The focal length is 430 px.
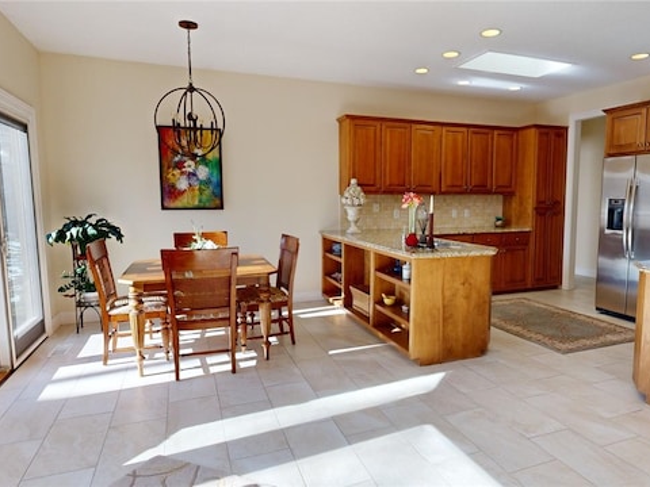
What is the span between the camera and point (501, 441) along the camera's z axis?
7.44 ft

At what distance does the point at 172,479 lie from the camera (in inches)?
82.4

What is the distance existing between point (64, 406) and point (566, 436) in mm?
3036

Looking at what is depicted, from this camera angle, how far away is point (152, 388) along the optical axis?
3.13m

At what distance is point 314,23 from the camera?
11.6 ft

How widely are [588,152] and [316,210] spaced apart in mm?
4828

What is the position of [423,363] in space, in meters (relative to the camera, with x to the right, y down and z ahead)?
(0.78, 0.95, 3.37)

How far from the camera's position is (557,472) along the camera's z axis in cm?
198

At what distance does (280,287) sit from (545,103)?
491cm

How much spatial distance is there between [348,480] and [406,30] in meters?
3.38

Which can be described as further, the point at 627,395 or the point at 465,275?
the point at 465,275

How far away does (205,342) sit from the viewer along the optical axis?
160 inches

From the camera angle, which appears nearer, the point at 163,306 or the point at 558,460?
the point at 558,460

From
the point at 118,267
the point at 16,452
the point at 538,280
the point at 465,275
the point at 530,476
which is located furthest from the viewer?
the point at 538,280

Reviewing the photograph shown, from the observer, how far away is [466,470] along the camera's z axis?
80.3 inches

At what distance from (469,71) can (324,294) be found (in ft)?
10.5

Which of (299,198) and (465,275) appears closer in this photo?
(465,275)

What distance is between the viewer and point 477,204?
6245mm

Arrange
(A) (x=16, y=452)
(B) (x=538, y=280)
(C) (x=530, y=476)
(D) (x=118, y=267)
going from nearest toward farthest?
(C) (x=530, y=476) → (A) (x=16, y=452) → (D) (x=118, y=267) → (B) (x=538, y=280)

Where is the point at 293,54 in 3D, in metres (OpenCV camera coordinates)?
(-0.31, -1.89, 4.37)

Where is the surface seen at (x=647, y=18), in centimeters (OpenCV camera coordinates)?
(252, -176, 316)

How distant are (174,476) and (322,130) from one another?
13.9 feet

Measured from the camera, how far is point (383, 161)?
535 cm
